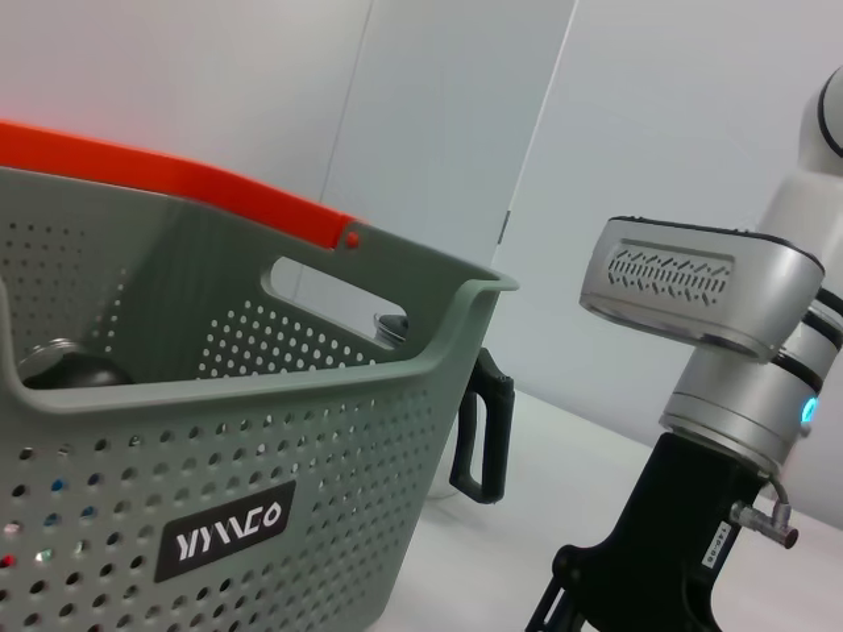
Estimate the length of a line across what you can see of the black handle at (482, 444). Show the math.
Actual size: about 9.9 cm
Edges: (474, 501), (494, 364)
Apparent size = sqrt((494 - 474)^2 + (501 - 364)^2) = 138 px
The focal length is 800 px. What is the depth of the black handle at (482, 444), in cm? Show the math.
Distance = focal length * actual size / apparent size = 800 * 9.9 / 138 = 57.4 cm
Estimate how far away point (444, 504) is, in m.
0.598
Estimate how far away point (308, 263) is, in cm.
48.5
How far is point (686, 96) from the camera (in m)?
0.900
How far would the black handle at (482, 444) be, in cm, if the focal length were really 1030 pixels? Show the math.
Distance = focal length * actual size / apparent size = 1030 * 9.9 / 138 = 73.9 cm
